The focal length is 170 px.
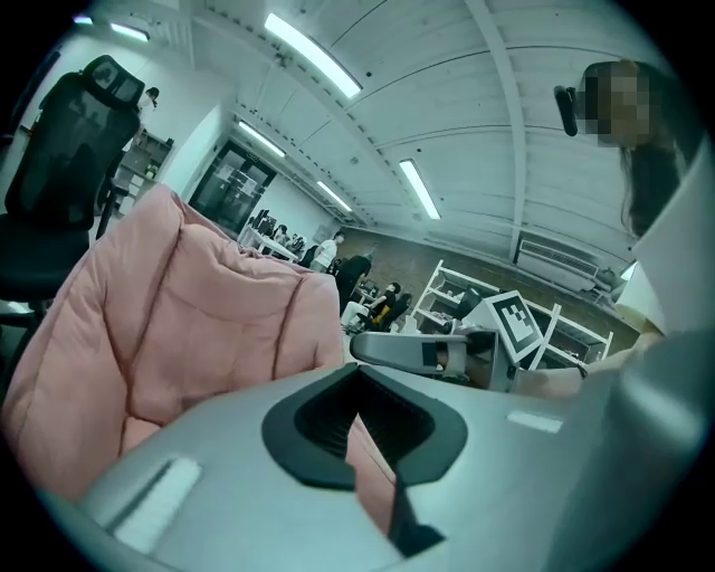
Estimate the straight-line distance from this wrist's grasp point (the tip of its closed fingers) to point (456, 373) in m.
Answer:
0.09

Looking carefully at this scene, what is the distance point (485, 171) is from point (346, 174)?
287.9 centimetres

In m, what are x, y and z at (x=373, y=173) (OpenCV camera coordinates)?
(0.343, -2.231, 3.007)

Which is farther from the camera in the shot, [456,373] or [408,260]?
[408,260]

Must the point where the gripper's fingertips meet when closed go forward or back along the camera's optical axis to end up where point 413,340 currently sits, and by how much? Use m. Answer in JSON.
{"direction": "forward", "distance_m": 0.025}

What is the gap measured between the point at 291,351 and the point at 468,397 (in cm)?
46.3

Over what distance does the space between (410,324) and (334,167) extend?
3685 mm

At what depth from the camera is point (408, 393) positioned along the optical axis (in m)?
0.07

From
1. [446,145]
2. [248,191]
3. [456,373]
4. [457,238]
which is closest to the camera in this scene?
[456,373]

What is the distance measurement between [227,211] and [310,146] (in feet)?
9.99

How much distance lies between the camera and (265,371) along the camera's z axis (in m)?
0.40

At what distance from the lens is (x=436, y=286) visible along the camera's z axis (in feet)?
10.81

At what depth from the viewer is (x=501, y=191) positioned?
5.656 feet

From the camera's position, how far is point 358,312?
3.08 m

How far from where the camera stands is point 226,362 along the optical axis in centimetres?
34.7

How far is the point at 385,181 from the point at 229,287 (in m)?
3.21

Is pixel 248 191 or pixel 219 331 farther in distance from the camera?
pixel 248 191

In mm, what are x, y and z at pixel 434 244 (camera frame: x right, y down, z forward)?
(1876, -998, 3820)

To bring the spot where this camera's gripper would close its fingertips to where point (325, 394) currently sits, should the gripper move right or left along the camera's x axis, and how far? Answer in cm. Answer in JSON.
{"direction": "left", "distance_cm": 2.4}

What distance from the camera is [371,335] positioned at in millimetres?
140

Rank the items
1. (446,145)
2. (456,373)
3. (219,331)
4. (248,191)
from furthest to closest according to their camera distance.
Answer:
(248,191) > (446,145) > (219,331) > (456,373)

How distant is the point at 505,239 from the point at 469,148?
6.332 ft

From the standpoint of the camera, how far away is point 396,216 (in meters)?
4.25

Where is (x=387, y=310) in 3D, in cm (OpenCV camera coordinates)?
(51.7, 42.0, 280.8)

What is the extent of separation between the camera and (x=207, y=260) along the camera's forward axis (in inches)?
12.90

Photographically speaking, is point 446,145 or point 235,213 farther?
point 235,213

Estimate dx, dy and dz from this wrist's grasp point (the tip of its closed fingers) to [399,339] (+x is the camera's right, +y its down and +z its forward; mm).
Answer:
(28, -8, 26)
